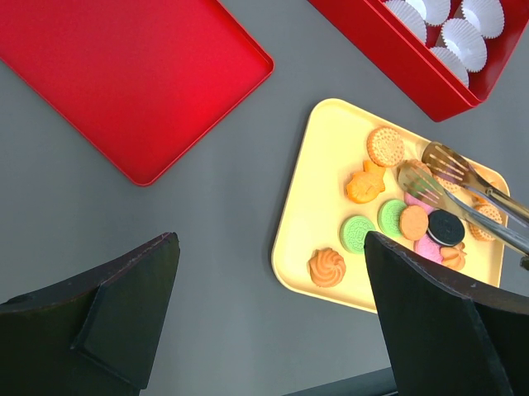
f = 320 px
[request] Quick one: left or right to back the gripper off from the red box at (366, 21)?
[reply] Left
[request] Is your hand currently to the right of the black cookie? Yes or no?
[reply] No
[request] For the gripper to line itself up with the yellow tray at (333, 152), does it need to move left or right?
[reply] Right
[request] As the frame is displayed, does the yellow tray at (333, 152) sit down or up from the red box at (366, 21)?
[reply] Down
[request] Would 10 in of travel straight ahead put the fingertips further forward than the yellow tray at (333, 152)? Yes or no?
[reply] Yes
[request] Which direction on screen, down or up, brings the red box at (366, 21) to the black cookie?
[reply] Down
